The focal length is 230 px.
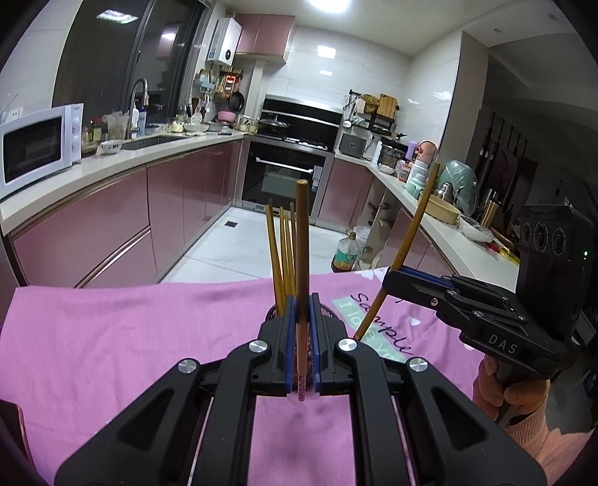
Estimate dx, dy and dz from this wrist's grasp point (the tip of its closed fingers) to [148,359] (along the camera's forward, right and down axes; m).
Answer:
(0.086, -0.191, 0.114)

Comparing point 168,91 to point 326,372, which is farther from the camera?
point 168,91

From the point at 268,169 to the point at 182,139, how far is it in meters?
0.949

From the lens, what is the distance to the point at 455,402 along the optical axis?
0.151 feet

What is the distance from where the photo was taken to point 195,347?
0.259 meters

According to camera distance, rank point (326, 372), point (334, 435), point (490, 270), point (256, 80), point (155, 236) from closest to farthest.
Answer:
point (326, 372), point (334, 435), point (490, 270), point (155, 236), point (256, 80)

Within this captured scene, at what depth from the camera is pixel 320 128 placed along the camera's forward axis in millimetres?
2166

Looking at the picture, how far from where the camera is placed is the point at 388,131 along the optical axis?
213.9 centimetres

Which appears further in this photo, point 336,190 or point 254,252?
point 336,190

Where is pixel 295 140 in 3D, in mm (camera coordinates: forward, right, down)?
(2139, -41, -1014)

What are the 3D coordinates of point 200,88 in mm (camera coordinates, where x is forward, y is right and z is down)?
(1630, -913, -1414)

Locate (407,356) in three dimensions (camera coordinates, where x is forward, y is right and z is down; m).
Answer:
(0.317, 0.179, 0.189)

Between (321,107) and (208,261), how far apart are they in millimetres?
1870

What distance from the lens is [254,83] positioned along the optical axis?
2040 millimetres

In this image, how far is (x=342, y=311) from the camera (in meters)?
0.386

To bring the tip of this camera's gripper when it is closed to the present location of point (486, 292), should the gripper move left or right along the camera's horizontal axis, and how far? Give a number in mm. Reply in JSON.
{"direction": "right", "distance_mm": 155}

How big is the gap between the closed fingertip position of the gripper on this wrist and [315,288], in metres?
0.301

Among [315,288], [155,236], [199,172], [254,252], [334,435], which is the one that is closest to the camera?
[334,435]

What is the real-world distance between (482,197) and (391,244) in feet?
8.463

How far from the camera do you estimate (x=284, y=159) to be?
2.024m

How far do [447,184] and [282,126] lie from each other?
1619 millimetres

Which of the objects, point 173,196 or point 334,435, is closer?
point 334,435

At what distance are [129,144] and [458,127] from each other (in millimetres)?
2062

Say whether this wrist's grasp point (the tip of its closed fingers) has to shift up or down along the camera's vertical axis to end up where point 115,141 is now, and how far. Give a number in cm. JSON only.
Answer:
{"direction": "up", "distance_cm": 47.1}

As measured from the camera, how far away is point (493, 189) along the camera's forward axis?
7.592ft

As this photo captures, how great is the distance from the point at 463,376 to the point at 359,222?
1685 millimetres

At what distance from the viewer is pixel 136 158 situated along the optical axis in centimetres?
69.7
